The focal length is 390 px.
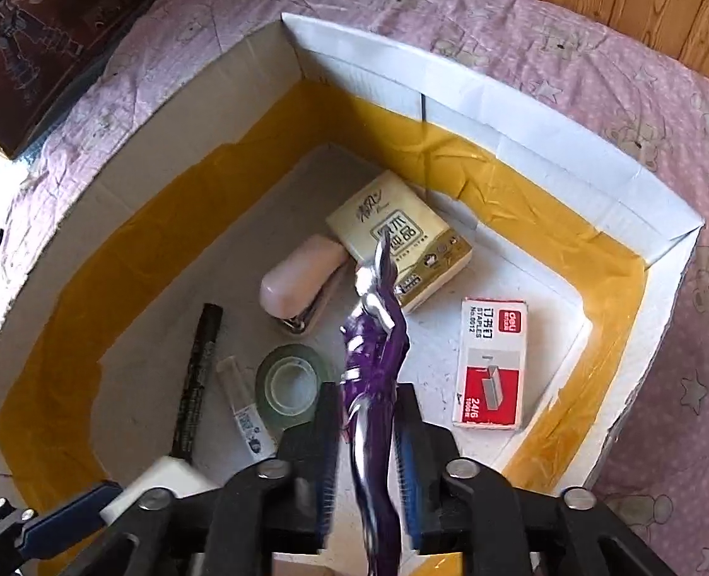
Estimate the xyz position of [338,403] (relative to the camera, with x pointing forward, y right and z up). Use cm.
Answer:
(10.6, -0.5, -3.2)

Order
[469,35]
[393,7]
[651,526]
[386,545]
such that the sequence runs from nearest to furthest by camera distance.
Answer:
[386,545] < [651,526] < [469,35] < [393,7]

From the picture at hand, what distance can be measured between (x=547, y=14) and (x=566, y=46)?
0.060 meters

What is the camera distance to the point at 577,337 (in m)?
0.200

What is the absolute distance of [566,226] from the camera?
0.163 metres

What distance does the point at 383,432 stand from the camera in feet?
0.308

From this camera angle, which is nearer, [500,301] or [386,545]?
[386,545]

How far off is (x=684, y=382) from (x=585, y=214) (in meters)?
0.149

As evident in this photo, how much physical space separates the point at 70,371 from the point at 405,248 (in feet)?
0.724

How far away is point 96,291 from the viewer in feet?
0.601

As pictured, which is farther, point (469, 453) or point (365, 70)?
point (469, 453)

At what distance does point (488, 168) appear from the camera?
0.173 metres

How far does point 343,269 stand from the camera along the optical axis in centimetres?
23.9

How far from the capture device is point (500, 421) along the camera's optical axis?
0.183 metres

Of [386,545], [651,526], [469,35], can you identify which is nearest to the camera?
[386,545]

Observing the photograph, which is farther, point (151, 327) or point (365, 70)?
point (151, 327)

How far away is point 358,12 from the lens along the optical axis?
0.346 meters

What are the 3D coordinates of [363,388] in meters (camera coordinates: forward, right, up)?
(0.100, 0.002, -0.026)

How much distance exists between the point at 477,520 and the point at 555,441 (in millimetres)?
97

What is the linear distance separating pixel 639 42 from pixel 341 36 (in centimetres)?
36.7

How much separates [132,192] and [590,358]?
24.3 centimetres

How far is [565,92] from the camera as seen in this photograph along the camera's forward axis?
267 mm

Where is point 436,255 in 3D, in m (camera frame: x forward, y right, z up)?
(0.210, 0.045, 0.018)
